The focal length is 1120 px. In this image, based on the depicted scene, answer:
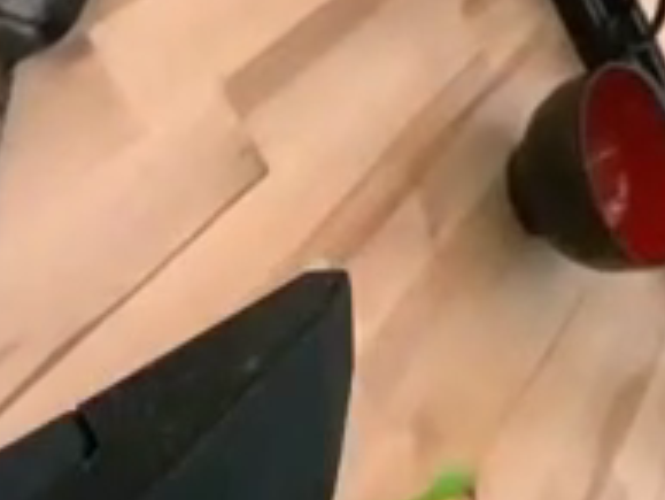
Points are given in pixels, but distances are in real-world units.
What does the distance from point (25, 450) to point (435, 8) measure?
537mm

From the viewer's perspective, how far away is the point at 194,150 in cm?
45.6

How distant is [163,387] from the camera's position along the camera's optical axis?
84mm

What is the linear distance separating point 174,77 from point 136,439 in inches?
15.27

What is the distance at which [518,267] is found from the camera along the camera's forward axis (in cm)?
60.4

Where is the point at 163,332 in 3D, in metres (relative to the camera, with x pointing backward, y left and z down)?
(-0.431, 0.058, 0.028)

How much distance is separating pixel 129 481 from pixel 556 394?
557 millimetres

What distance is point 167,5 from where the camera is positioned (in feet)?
1.50

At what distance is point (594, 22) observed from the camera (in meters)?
0.69

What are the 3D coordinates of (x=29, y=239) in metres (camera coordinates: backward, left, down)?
(-0.398, 0.097, -0.005)

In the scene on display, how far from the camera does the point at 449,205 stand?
567 millimetres

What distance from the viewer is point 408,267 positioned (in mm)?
536

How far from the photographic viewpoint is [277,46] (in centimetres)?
49.6

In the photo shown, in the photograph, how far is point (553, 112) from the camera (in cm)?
57.8

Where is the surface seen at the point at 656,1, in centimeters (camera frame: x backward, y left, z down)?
(-76.2, -23.1, -17.7)
